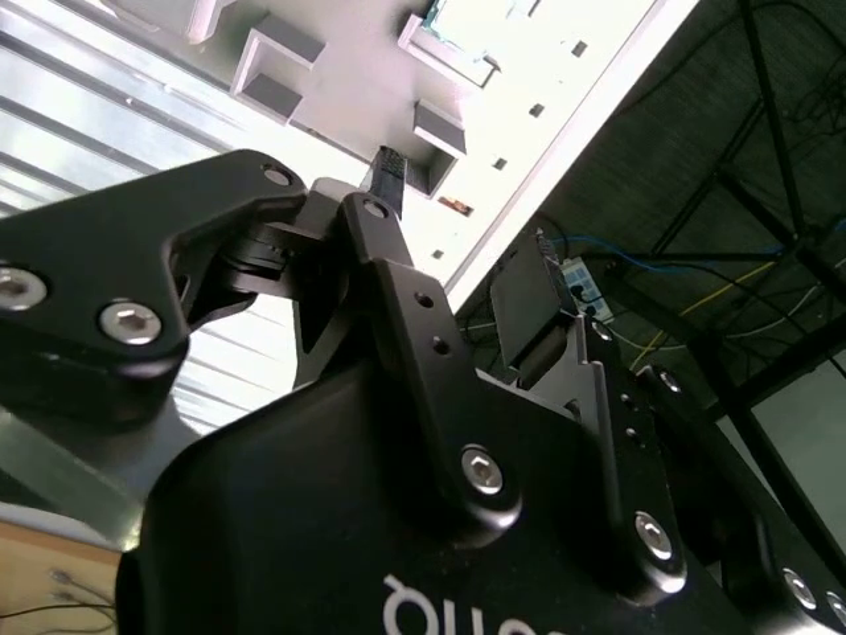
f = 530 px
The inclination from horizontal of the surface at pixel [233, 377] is 2°.
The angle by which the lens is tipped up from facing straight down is 41°.
